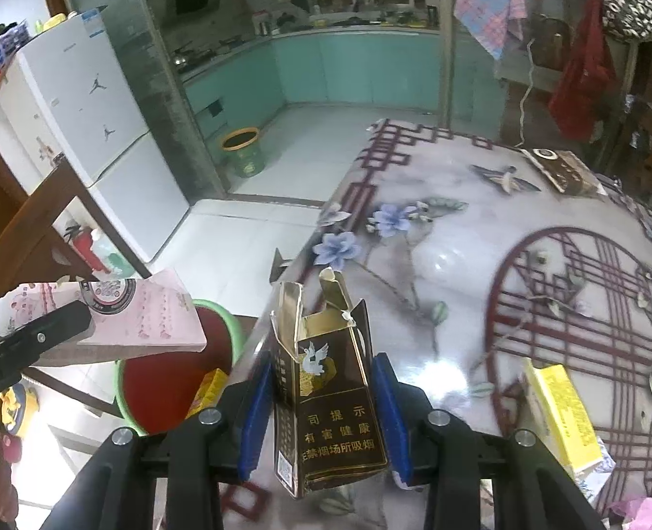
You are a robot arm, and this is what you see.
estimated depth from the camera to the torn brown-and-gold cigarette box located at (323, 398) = 4.0 inches.
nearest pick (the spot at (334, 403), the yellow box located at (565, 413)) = The spot at (334, 403).
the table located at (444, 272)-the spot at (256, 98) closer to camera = The table located at (444, 272).
